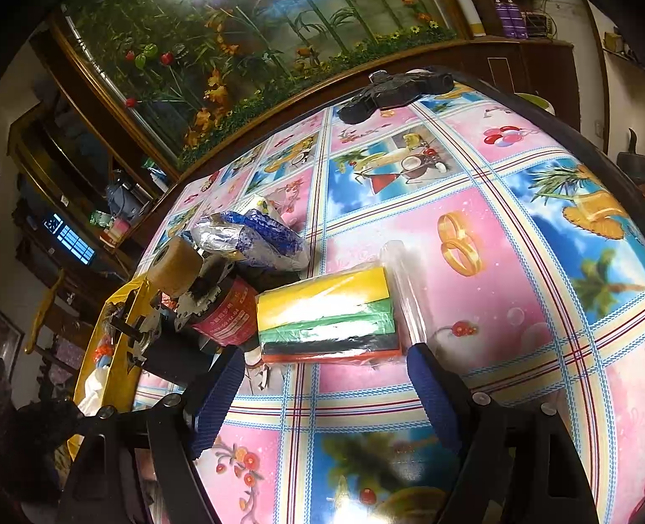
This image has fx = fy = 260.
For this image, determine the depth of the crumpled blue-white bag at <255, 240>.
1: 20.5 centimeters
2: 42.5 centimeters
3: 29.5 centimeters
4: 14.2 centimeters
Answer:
4
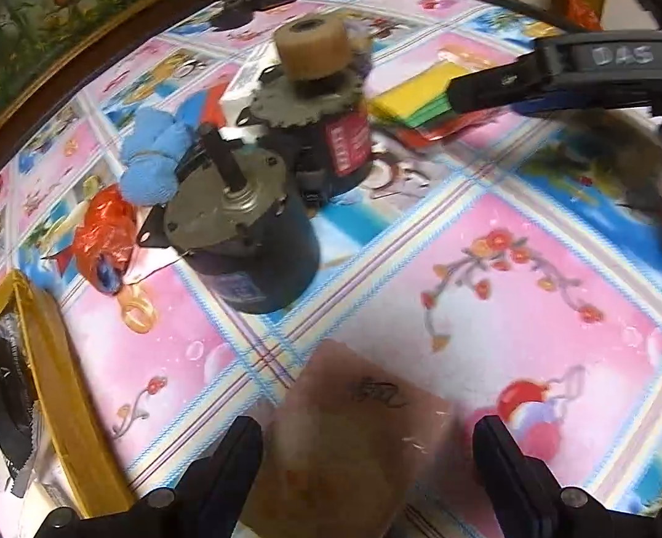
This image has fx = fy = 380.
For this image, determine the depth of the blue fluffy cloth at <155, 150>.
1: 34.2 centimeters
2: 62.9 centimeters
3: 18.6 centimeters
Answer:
3
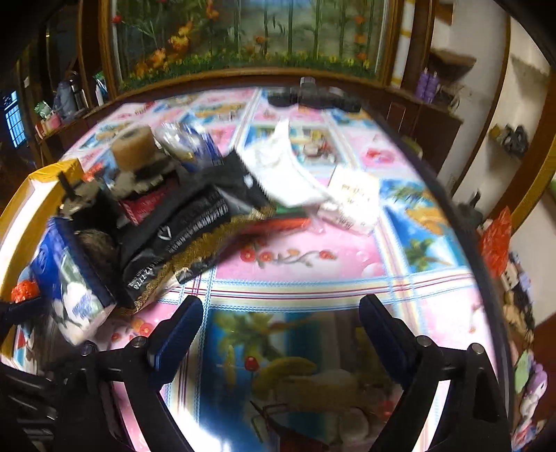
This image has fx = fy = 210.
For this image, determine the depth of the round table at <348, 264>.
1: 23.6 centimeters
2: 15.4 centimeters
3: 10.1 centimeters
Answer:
2
